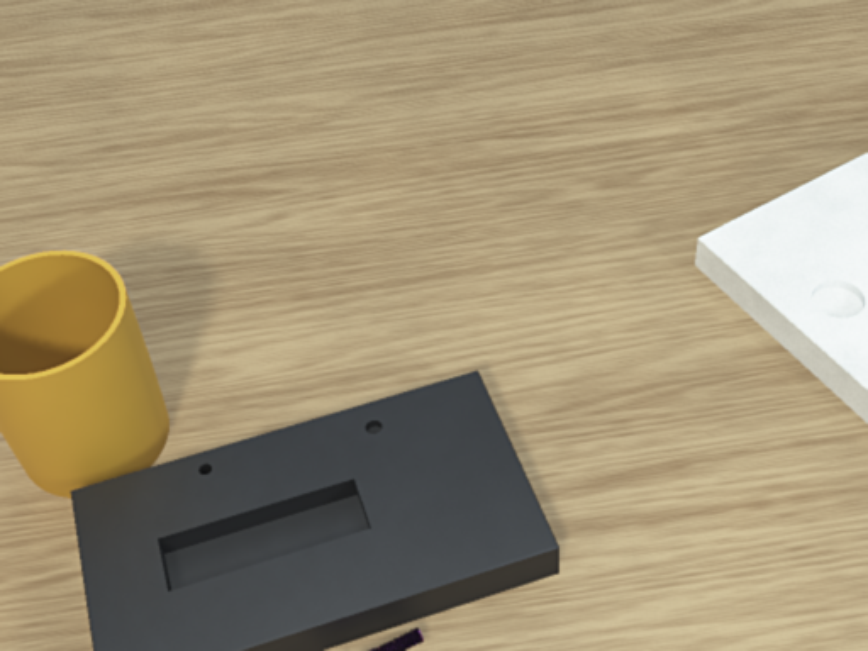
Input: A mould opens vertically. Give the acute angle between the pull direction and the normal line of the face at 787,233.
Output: 0 deg
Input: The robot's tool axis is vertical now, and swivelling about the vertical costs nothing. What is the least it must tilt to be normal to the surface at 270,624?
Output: 0 deg
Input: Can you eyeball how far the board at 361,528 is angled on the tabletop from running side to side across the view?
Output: 18 deg
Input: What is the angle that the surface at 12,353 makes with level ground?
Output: 89 deg
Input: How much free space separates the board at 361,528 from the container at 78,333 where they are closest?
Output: 0.005 m
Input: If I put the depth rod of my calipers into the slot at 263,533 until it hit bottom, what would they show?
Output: 0.009 m
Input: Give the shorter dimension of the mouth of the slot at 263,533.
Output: 0.019 m
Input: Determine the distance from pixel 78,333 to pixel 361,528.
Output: 0.120 m
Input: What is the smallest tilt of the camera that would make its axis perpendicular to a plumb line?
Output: 48 deg
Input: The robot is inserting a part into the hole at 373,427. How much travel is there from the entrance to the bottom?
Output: 0.003 m
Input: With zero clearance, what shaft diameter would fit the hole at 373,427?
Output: 0.005 m
